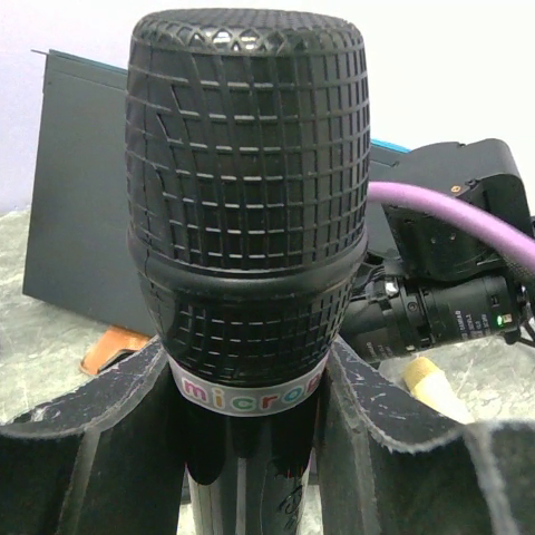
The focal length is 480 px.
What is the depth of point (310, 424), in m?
0.11
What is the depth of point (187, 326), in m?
0.08
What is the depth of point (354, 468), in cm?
6.5
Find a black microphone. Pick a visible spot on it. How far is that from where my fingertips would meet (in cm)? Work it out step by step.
Where the fingertips would meet: pixel (256, 327), depth ≈ 14.9 cm
Black microphone: pixel (249, 94), depth ≈ 6.4 cm
Ahead = object depth − fingertip depth = 6.4 − 14.9 = -8.5 cm
Right of the fingertips ≈ 0.2 cm
Down from the fingertips ≈ -4.1 cm
Distance = √(ahead² + right² + down²) = √((-8.5)² + 0.2² + (-4.1)²) = 9.4 cm
